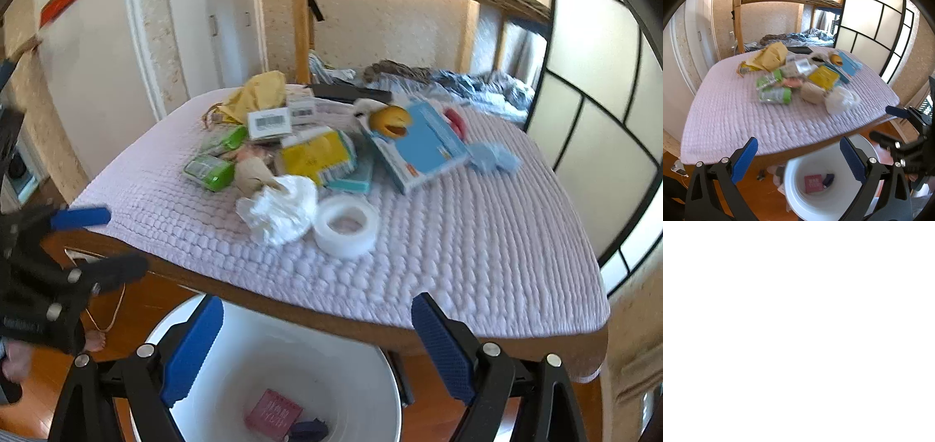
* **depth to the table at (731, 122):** 173mm.
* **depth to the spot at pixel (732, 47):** 1641mm.
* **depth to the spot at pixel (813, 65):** 252mm.
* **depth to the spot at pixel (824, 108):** 212mm.
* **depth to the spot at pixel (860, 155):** 71mm.
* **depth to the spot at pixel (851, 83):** 280mm.
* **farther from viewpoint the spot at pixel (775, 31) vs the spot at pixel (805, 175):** The spot at pixel (775, 31).
